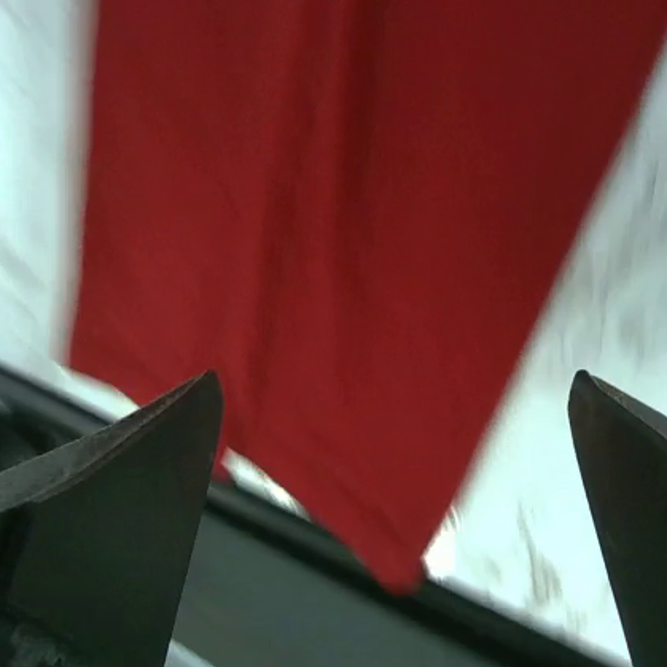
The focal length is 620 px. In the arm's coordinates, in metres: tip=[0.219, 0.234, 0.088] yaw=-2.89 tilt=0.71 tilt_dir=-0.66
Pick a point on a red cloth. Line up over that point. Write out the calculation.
Red cloth: pixel (360, 120)
Spot straight below the gripper: (505, 295)
Gap right in the picture ≈ -0.056 m
Gap up in the picture ≈ 0.059 m
Picture right, in the arm's axes = (cos(yaw), sin(yaw)) = (cos(-2.89), sin(-2.89)) = (-0.969, -0.249)
Picture up, in the arm's axes = (-sin(yaw), cos(yaw)) = (0.249, -0.969)
Move = gap right × picture right + gap up × picture up = -0.056 × (-0.969, -0.249) + 0.059 × (0.249, -0.969) = (0.069, -0.043) m
New position = tip + move = (0.219, 0.234) + (0.069, -0.043) = (0.288, 0.191) m
Distance to move = √(0.069² + (-0.043)²) = 0.081 m
Lined up before moving (within 0.02 m)? 0.081 ≥ 0.02, so no
